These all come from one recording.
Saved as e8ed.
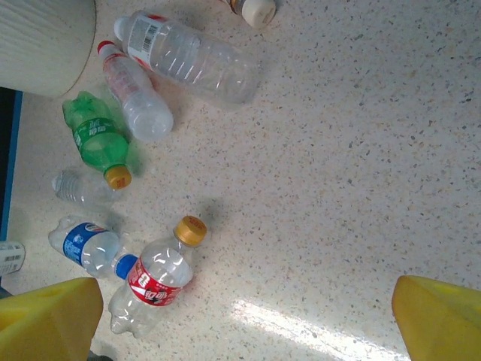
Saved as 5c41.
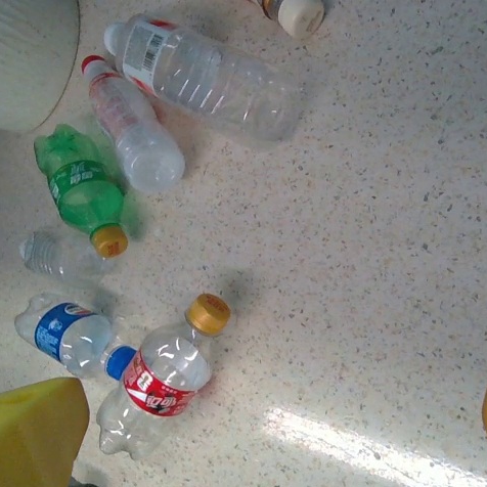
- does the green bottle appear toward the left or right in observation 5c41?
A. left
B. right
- A
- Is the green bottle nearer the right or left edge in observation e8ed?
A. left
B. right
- A
